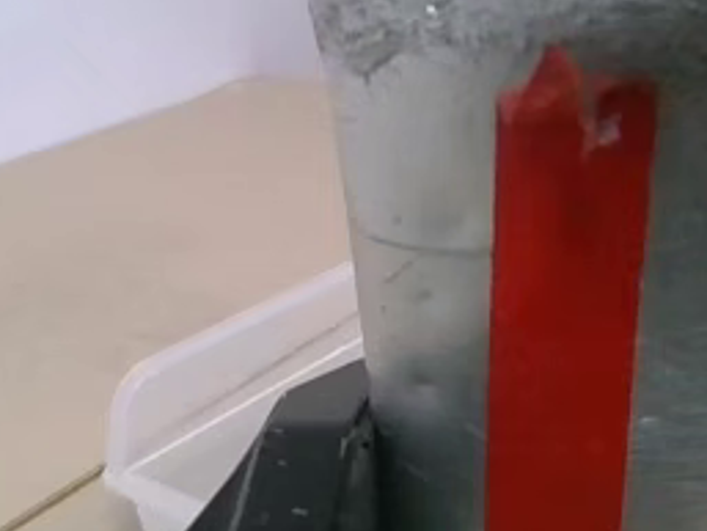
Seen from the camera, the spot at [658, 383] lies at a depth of 2.6 inches.
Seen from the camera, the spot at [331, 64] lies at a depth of 2.9 inches.
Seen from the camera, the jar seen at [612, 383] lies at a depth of 2.6 inches.
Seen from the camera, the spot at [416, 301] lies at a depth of 2.9 inches.
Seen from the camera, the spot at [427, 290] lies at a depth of 2.8 inches.
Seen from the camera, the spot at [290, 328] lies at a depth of 12.5 inches.
